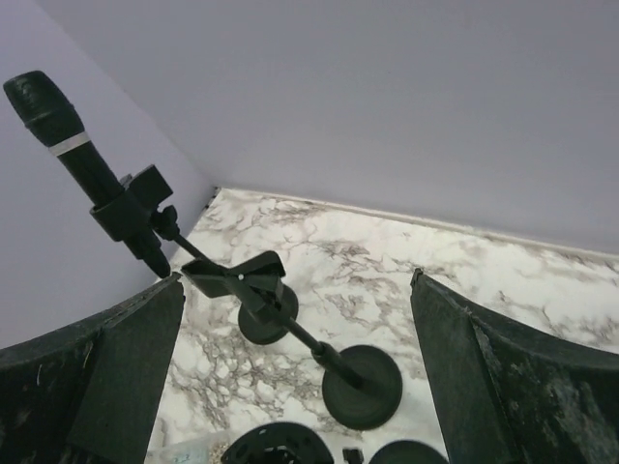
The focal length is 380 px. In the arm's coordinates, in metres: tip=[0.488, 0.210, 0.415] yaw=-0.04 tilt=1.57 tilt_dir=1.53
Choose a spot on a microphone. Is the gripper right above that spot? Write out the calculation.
Microphone: at (48, 115)
Spot straight below the gripper: (441, 457)
Gap right in the image ≈ -0.236 m
Gap up in the image ≈ 0.220 m
Image right, in the arm's axes = (cos(yaw), sin(yaw)) = (cos(-0.04), sin(-0.04)) = (0.999, -0.040)
Image up, in the arm's axes = (-sin(yaw), cos(yaw)) = (0.040, 0.999)
Move = gap right × image right + gap up × image up = -0.236 × (0.999, -0.040) + 0.220 × (0.040, 0.999) = (-0.227, 0.229) m
New position = tip + move = (0.488, 0.210) + (-0.227, 0.229) = (0.261, 0.439) m
Length of the move = √((-0.227)² + 0.229²) = 0.322 m
Lined up (within 0.02 m)? 0.322 ≥ 0.02, so no
